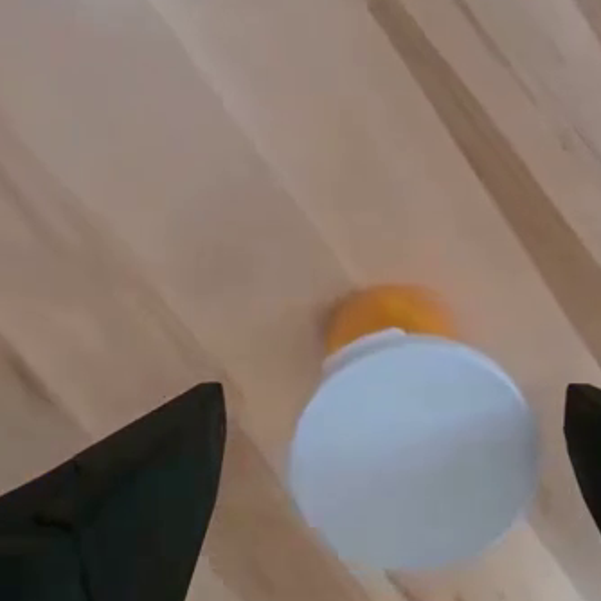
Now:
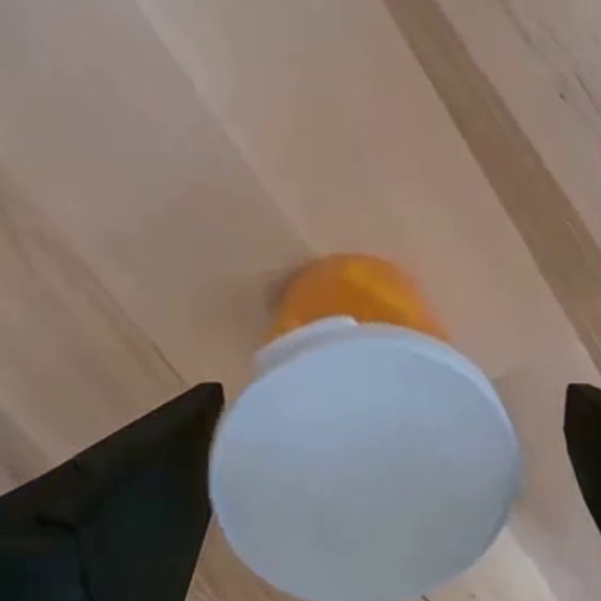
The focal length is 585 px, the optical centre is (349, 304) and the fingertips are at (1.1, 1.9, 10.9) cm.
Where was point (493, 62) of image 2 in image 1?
[504, 118]
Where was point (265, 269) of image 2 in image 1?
[314, 299]
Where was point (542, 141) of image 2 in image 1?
[549, 183]
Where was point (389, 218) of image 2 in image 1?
[419, 250]
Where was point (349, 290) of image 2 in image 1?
[388, 315]
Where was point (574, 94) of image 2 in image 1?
[576, 146]
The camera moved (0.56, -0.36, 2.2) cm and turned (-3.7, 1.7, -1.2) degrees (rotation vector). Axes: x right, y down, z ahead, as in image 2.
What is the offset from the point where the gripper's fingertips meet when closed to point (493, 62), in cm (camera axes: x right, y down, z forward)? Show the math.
Same point in image 1: (504, 118)
Lens distortion: small, but the point shifts too little to triangulate reliably
Depth: about 12.8 cm
Right of the camera = (x - centre x) * depth / focal length = (493 - 349) * 12.8 / 585 = 3.2 cm
Down from the camera = (y - centre y) * depth / focal length = (62 - 304) * 12.8 / 585 = -5.3 cm
From the fingertips = (right, down, depth) - fingertips = (3.2, -5.3, 12.8) - (1.1, 1.9, 10.9) = (2.1, -7.2, 1.9) cm
Is that point where the fingertips would close? no
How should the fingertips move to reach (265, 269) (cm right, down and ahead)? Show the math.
Same point in image 1: (314, 299)
Lens distortion: small
With the camera's turn undone = (314, 299) rotated by (3.7, -1.7, 1.2) degrees = (297, 260)
Disparity in x = 297 - 265 = 32 px
Pixels from centre = 297 - 349 = -52 px
Depth = (focal length * move right - pixels from centre * move ahead) / disparity = (585 * 0.56 - (-52) * 2.2) / 32 = (327.6 - (-114.4)) / 32 = 442 / 32 = 13.8 cm
Right of the camera = (x - centre x) * depth / focal length = (265 - 349) * 13.8 / 585 = -2.0 cm
Down from the camera = (y - centre y) * depth / focal length = (269 - 304) * 13.8 / 585 = -0.8 cm
From the fingertips = (right, down, depth) - fingertips = (-2.0, -0.8, 13.8) - (1.1, 1.9, 10.9) = (-3.1, -2.7, 2.9) cm
Is that point where the fingertips would close? no
